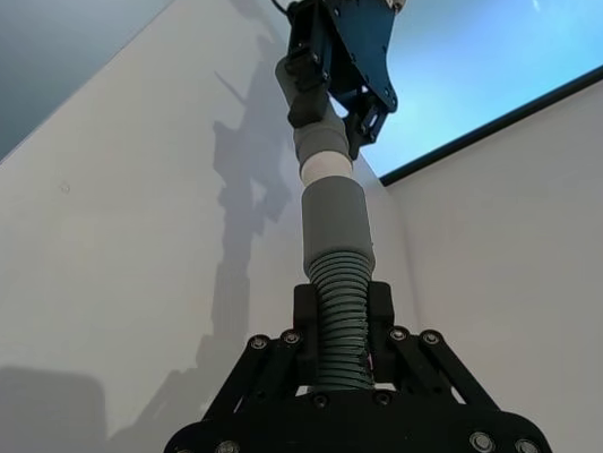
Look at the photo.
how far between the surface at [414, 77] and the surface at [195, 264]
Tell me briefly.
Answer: Around 930 mm, point to point.
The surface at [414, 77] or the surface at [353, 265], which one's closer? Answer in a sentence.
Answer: The surface at [353, 265] is in front.
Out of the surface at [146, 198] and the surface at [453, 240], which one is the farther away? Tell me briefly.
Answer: The surface at [453, 240].
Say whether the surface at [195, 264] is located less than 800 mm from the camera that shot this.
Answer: yes
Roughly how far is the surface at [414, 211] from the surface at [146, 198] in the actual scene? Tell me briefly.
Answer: Best guess: 898 mm.
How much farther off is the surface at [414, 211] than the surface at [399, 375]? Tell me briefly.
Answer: 961 mm more distance.
